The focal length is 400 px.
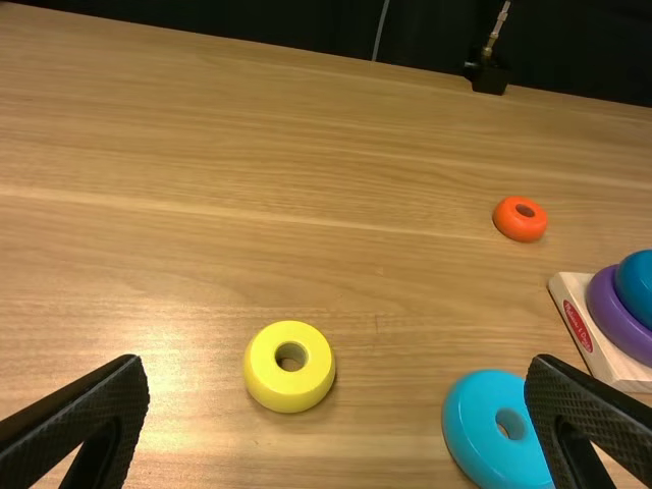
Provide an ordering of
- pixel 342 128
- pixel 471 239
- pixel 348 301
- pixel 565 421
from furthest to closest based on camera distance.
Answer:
1. pixel 342 128
2. pixel 471 239
3. pixel 348 301
4. pixel 565 421

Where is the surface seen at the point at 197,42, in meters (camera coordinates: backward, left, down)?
(-0.513, 0.172, -0.260)

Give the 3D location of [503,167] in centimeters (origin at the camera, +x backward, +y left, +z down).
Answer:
(-41.9, -18.4, -7.9)

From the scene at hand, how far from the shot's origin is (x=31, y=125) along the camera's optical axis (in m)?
0.334

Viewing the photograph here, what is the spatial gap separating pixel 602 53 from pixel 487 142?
0.416 metres

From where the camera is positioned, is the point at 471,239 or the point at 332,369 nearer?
the point at 332,369

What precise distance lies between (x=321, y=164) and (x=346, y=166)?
0.078 ft

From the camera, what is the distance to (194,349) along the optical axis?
21.9 centimetres

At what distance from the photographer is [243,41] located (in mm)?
543

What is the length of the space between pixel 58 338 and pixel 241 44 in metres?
0.454

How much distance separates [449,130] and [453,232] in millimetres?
179

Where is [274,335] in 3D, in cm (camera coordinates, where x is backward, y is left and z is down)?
(-21.1, 2.9, 4.9)

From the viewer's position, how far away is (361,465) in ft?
0.629

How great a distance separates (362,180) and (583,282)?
0.189m

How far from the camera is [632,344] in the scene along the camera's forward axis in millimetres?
237

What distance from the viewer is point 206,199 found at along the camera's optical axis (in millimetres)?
307

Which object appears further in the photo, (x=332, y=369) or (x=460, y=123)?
(x=460, y=123)

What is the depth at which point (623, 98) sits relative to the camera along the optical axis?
2.365 ft

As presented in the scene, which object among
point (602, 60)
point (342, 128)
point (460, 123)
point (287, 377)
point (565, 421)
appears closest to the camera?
point (565, 421)

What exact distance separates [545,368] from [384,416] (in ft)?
0.501

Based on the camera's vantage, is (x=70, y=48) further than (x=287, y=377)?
Yes

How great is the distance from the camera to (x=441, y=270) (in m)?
0.295

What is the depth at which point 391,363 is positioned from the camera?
234mm
